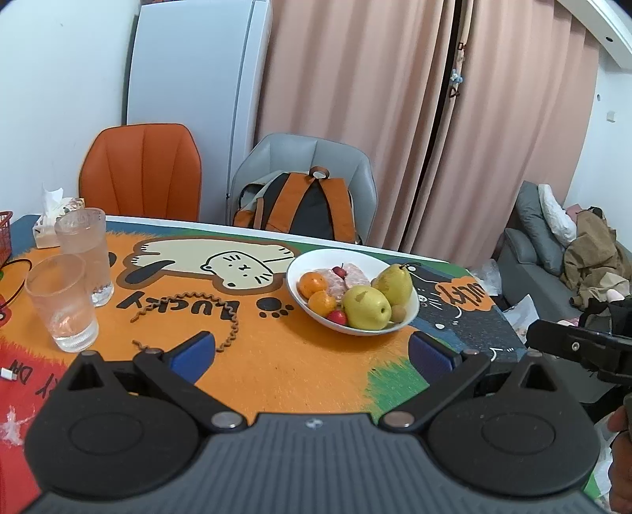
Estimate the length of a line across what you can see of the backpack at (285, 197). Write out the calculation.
Real span ≈ 34.8 cm
Endpoints: (241, 191), (352, 207)
Apparent span = √((352 − 241)² + (207 − 191)²) = 112 px
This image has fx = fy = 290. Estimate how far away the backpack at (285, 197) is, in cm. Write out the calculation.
Distance = focal length × real span ÷ apparent span = 290 × 34.8 ÷ 112 = 90.1 cm
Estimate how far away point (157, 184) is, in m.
0.972
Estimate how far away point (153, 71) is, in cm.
85.1
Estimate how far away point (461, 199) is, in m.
1.703
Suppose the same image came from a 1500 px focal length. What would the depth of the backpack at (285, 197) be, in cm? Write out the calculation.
Distance = focal length × real span ÷ apparent span = 1500 × 34.8 ÷ 112 = 466.1 cm
